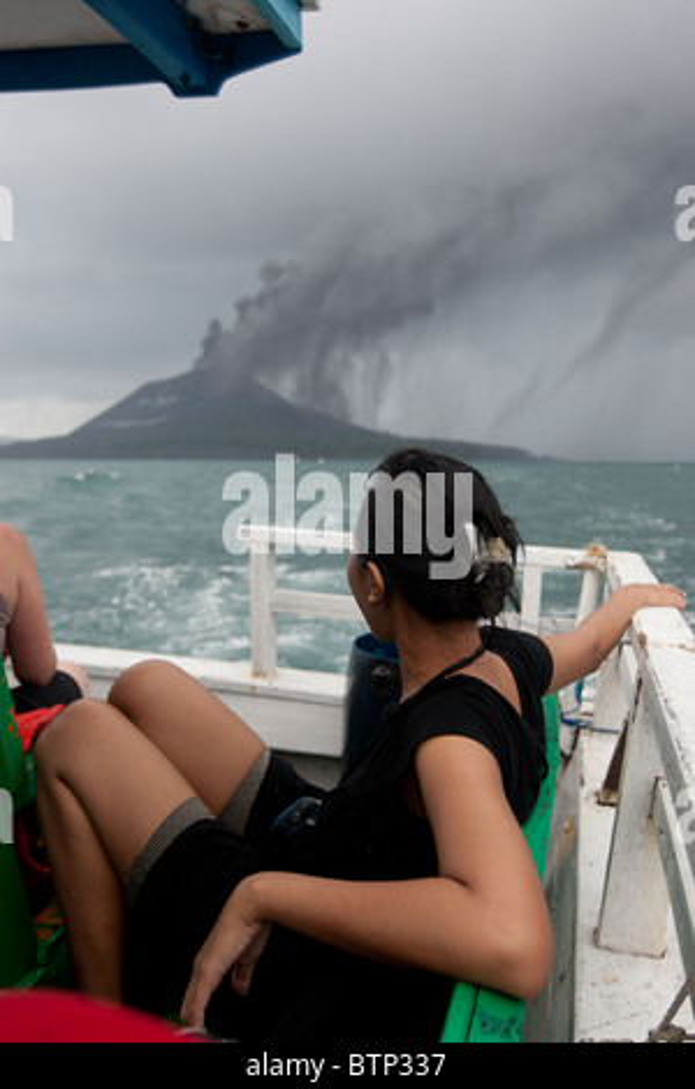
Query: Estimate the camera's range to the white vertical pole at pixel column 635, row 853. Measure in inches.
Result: Around 53.9 in.
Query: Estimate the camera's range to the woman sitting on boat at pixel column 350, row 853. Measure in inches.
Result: Around 49.1 in.
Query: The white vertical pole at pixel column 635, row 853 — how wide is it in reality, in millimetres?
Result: The white vertical pole at pixel column 635, row 853: about 69 mm.
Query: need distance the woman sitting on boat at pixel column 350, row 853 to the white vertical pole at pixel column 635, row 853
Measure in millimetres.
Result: roughly 424 mm
